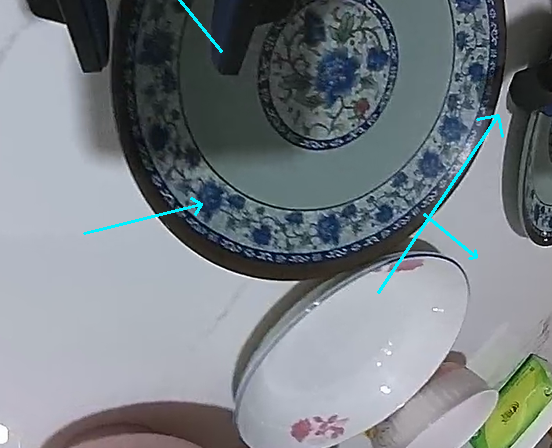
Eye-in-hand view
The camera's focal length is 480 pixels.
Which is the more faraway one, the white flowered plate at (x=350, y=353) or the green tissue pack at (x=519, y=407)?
green tissue pack
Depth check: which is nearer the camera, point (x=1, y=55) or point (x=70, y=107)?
point (x=1, y=55)
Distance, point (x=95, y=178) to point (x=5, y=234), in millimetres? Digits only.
46
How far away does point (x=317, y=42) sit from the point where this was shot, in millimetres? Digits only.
193
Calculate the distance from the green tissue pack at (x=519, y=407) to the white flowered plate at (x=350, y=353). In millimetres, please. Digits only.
349
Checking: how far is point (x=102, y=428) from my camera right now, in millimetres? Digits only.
261
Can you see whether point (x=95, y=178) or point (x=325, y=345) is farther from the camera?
point (x=325, y=345)
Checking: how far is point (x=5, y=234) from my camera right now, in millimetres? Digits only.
179
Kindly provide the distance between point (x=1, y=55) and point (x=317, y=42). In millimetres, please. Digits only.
127
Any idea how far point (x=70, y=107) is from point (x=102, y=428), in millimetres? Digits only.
198
